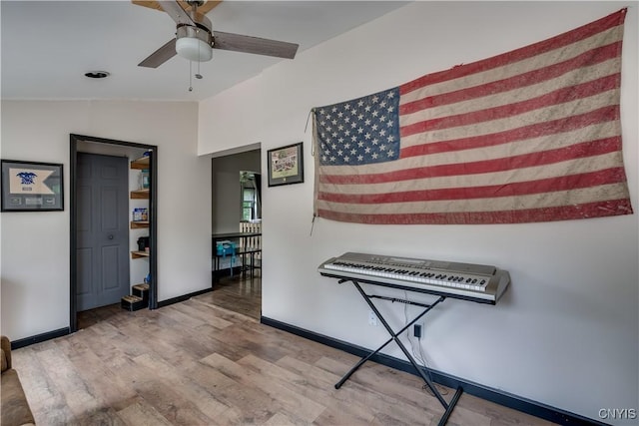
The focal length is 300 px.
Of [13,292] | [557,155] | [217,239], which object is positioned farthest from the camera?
[217,239]

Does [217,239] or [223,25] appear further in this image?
[217,239]

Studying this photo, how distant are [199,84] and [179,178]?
50.6 inches

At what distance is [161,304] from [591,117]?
4.48 m

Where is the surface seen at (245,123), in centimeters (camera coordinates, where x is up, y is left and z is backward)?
(107, 88, -358)

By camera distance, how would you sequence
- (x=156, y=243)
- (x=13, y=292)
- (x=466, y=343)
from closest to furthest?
1. (x=466, y=343)
2. (x=13, y=292)
3. (x=156, y=243)

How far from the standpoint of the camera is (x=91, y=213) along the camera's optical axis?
3.77m

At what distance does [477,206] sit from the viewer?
6.50 ft

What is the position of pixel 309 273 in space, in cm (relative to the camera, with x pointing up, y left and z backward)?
(-60, 10, -297)

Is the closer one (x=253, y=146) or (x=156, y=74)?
(x=156, y=74)

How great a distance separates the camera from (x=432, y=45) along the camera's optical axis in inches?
86.6

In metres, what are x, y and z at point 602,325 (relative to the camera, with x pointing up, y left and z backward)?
(-0.62, -1.56, -1.67)

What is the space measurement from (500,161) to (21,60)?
3.44 meters

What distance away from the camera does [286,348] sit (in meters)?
2.77

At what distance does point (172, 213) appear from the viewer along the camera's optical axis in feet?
13.1

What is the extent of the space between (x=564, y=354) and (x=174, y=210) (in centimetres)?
416

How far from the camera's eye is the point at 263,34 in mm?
2516

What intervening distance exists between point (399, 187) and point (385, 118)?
1.84 feet

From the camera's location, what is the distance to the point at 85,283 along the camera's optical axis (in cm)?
377

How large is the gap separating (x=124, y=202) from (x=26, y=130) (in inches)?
55.5

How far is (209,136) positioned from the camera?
161 inches

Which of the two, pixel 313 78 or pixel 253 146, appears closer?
pixel 313 78

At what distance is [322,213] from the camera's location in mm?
2793
